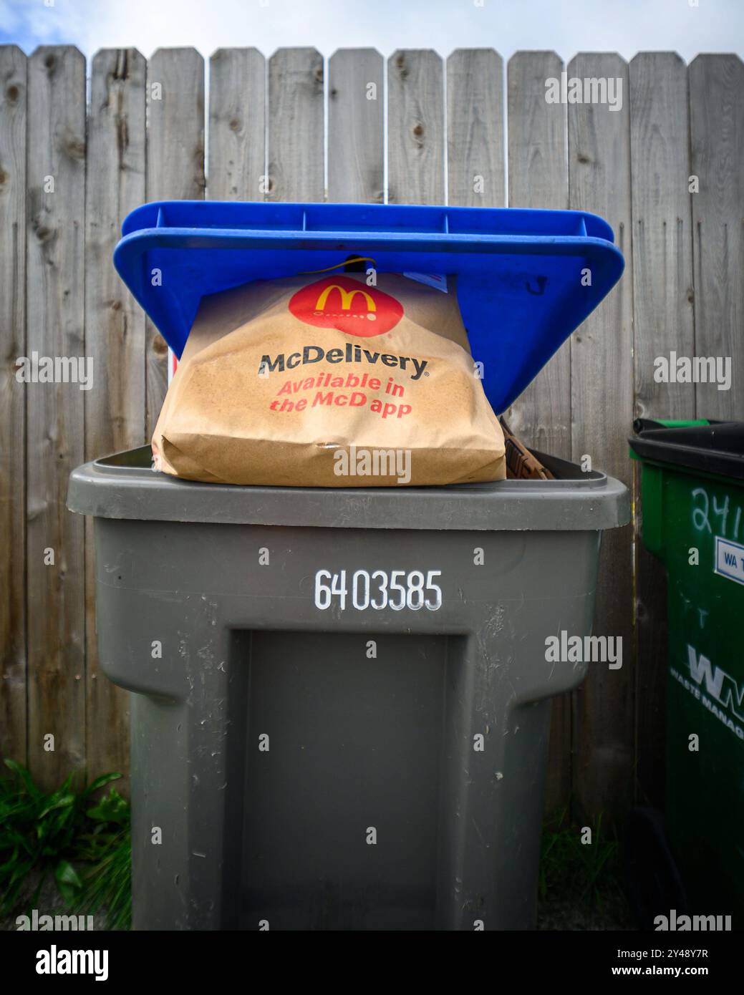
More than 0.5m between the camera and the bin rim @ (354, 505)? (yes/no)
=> Yes.
